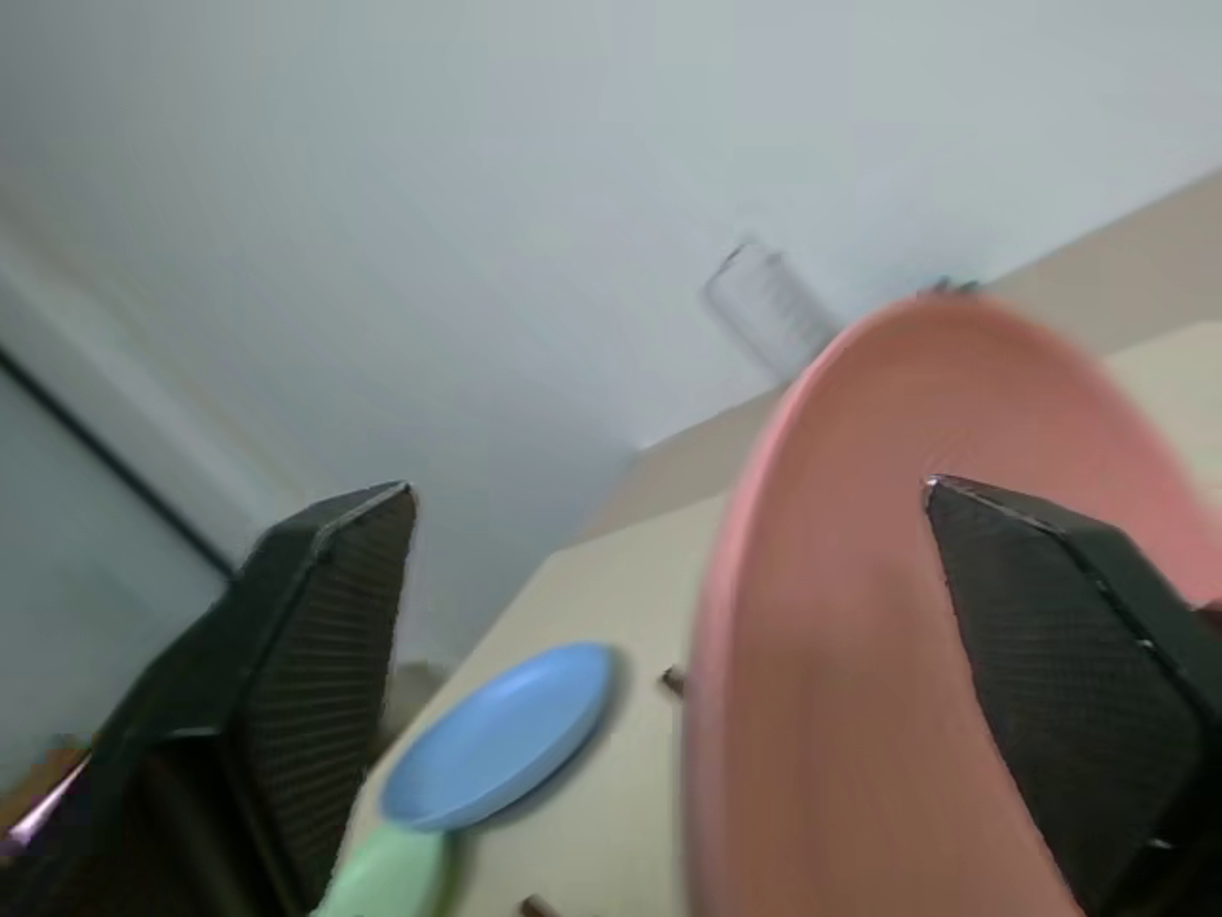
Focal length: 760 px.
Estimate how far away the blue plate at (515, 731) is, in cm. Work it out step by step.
True size ~ 20.6 cm
Endpoints: (392, 818), (614, 663)
Size in the image = sqrt((614 - 392)**2 + (818 - 663)**2) = 271 px
Distance from the camera = focal length * true size / size in the image = 760 * 20.6 / 271 = 57.8 cm
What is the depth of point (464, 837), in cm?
52.3
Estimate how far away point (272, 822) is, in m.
0.062
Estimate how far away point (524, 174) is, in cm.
81.1
